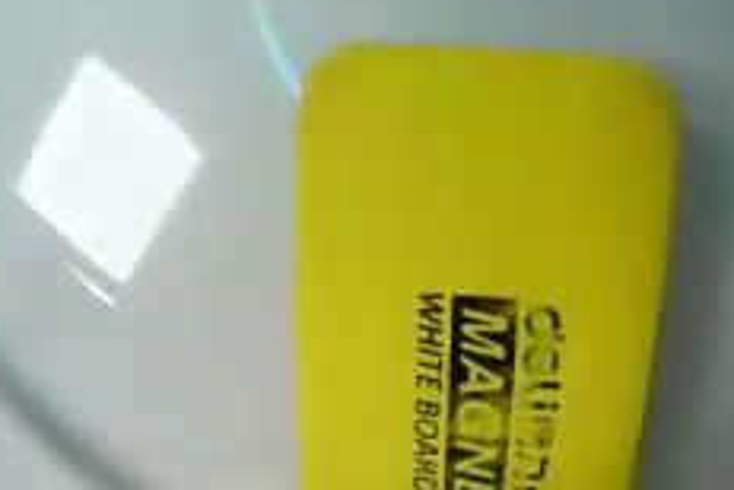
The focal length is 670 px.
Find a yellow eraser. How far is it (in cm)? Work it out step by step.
Pixel: (484, 189)
Endpoints: (296, 373), (645, 394)
Span in the image = √((645 - 296)² + (394 - 373)²) = 350 px
Real span ≈ 4.5 cm
Depth = focal length · real span / span in the image = 670 · 4.5 / 350 = 8.6 cm
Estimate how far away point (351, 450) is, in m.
0.084
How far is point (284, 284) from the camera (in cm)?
11.6
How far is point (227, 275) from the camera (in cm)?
11.6
